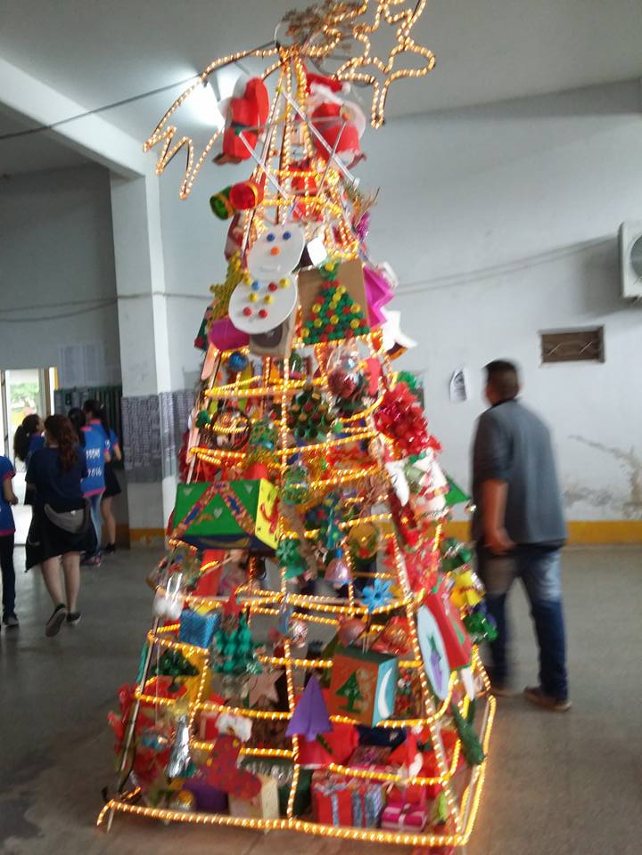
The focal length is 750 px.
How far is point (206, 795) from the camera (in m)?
2.475
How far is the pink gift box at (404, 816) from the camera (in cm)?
225.6
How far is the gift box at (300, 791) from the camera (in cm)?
240.2
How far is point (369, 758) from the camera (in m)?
2.422
